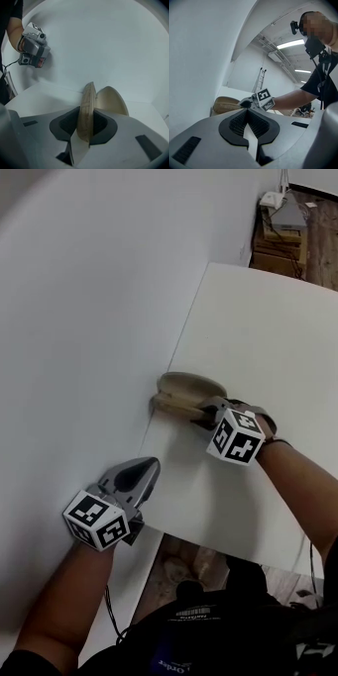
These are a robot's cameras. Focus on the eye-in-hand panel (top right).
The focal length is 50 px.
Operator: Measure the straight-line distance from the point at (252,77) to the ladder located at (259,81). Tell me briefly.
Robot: It's about 64 centimetres.
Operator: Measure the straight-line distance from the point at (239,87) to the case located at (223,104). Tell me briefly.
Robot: It's about 312 centimetres.
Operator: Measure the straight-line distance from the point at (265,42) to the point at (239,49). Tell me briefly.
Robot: It's about 261 centimetres.
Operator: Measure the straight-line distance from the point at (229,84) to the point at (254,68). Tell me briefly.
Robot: It's about 202 centimetres.
